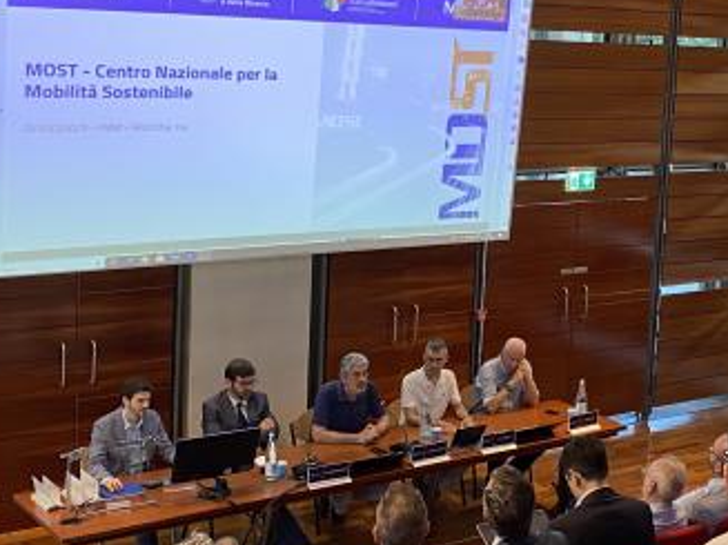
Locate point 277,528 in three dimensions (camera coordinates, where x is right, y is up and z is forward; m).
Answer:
(-0.44, -1.35, 6.99)

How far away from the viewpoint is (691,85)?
9741 millimetres

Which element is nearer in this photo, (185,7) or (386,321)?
(185,7)

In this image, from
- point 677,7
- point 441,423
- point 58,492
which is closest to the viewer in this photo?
point 58,492

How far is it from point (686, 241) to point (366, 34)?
3.51 m

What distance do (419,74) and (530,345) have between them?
7.88 feet

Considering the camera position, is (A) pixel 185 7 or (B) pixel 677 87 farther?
(B) pixel 677 87

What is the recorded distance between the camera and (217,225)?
25.9ft

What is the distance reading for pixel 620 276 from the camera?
32.1 ft

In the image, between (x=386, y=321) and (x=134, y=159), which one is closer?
(x=134, y=159)

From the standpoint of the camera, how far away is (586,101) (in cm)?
928

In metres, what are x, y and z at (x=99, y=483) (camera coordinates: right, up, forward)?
(-1.23, -0.99, 6.37)

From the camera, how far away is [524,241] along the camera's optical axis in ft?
30.6

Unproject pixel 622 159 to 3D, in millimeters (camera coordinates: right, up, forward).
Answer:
(1954, 862, 9548)

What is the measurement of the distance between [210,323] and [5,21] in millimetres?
2263

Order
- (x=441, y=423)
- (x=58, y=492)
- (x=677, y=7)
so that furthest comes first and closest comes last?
(x=677, y=7)
(x=441, y=423)
(x=58, y=492)

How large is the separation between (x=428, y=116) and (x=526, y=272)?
162 cm

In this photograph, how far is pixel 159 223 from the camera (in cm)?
770

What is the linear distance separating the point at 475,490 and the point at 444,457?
4.57ft

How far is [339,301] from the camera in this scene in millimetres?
8672

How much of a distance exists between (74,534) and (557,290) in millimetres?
4613

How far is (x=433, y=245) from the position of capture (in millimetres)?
8790

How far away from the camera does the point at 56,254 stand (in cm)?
746
